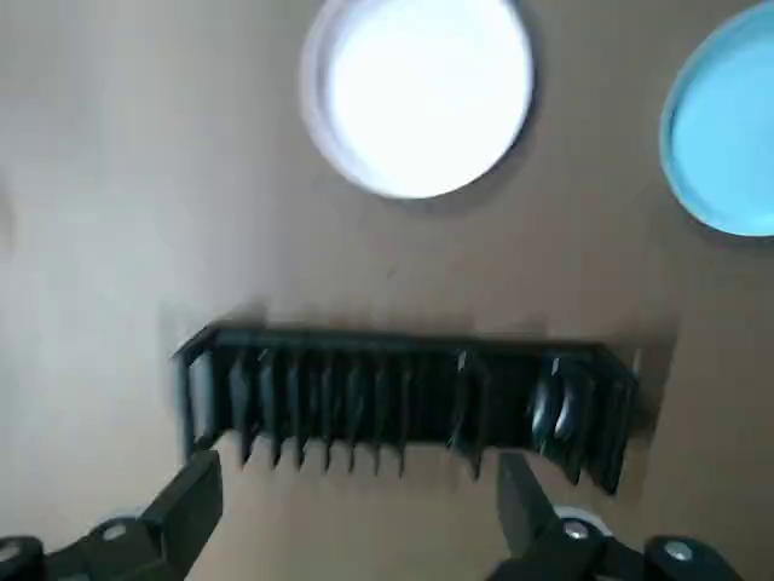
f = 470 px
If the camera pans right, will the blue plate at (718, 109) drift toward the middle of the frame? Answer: Yes
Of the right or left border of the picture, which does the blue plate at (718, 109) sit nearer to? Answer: Right
